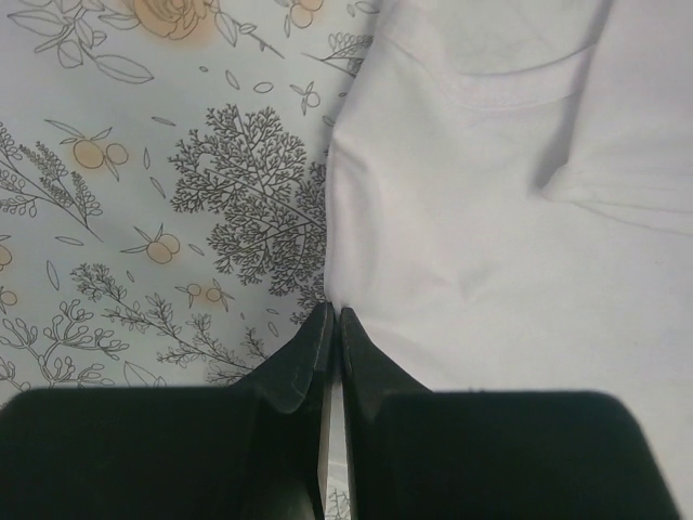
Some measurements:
Q: Work out how far pixel (212, 191) is from the camera's viewpoint.
(A) 9.7 cm
(B) 33.1 cm
(C) 5.3 cm
(D) 18.0 cm
A: D
Q: Give an estimate of the distance between the white fabric @ (487, 217) and pixel (231, 196).
(A) 22.2 cm
(B) 11.7 cm
(C) 6.2 cm
(D) 41.8 cm
A: B
Q: How much distance lies between pixel (207, 267) and pixel (91, 464), point to point?
(A) 23.8 cm
(B) 16.7 cm
(C) 11.7 cm
A: B
